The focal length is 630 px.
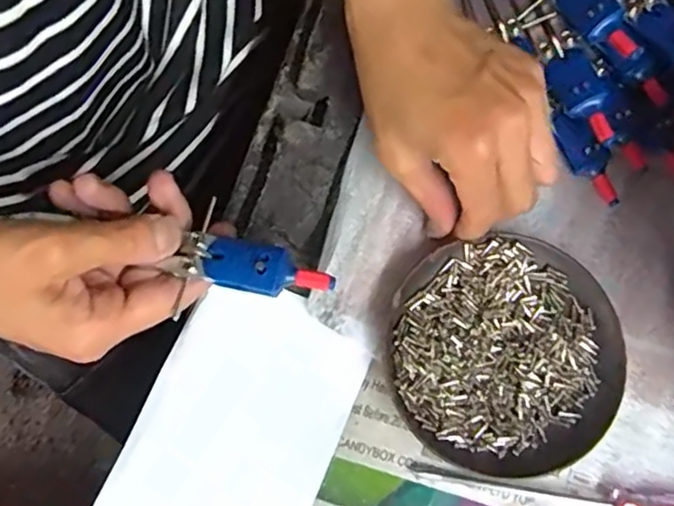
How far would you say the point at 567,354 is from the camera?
31.1 centimetres

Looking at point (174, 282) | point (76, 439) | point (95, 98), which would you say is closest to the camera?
point (174, 282)

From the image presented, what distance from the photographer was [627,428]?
1.030ft

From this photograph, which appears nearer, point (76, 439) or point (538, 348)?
point (538, 348)

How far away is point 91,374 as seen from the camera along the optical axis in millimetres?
468

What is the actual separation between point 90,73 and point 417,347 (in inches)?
7.97

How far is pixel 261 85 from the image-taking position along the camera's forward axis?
573 mm

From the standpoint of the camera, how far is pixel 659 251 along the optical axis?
0.338m

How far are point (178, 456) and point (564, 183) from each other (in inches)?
9.83

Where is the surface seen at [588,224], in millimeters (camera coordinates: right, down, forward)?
(140, -16, 343)

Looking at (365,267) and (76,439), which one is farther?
(76,439)

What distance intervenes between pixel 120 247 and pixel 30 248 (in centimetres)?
3.4

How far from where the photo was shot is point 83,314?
267 millimetres

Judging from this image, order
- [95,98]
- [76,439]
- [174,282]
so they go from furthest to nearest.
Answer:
[76,439] > [95,98] > [174,282]

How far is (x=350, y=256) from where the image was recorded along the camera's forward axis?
336mm

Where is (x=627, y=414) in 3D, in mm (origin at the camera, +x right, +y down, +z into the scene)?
(150, 83, 316)

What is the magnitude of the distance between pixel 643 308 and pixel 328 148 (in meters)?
0.188

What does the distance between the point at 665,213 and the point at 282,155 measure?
0.216 metres

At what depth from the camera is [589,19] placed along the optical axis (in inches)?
12.81

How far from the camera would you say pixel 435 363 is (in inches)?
12.01

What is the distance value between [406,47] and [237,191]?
4.77 inches

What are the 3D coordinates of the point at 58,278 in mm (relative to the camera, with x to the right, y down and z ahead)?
(-112, 10, 265)

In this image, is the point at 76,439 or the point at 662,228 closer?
the point at 662,228
